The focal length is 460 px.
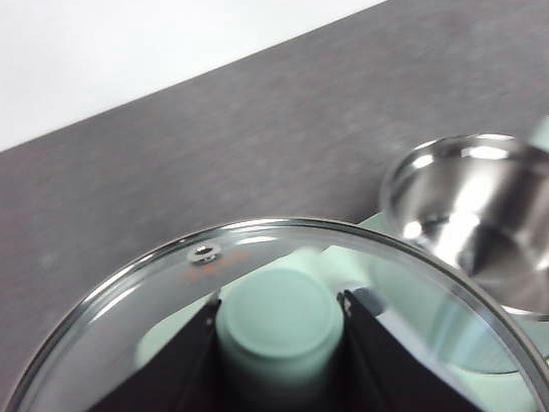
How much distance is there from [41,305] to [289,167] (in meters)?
0.293

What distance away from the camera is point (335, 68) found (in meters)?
0.660

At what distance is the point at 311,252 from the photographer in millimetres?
178

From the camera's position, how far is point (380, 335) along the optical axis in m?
0.094

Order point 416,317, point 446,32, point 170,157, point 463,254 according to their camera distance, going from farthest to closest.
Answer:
point 446,32 > point 170,157 > point 463,254 > point 416,317

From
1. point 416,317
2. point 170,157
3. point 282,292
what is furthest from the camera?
point 170,157

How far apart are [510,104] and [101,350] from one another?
0.599 m

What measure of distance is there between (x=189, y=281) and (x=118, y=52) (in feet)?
1.615

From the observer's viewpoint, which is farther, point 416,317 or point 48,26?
point 48,26

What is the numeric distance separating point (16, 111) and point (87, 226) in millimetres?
184

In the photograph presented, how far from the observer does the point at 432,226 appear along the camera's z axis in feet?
1.302

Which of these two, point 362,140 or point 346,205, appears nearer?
point 346,205

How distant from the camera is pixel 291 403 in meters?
0.101

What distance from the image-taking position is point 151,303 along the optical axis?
0.543 feet

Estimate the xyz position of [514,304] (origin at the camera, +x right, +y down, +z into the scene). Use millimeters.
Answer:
(192, 79, 369)

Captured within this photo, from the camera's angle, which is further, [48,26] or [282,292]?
[48,26]

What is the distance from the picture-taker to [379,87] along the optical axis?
0.629m

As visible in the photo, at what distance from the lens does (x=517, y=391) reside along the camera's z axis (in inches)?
5.66

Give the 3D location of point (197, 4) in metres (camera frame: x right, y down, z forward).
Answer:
(-0.099, -0.261, 0.593)

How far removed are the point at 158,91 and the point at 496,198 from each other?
462 mm

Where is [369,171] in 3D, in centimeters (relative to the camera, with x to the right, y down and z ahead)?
(11.1, -4.1, 53.3)

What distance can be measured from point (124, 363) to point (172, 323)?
1.9 centimetres

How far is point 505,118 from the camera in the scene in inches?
22.78
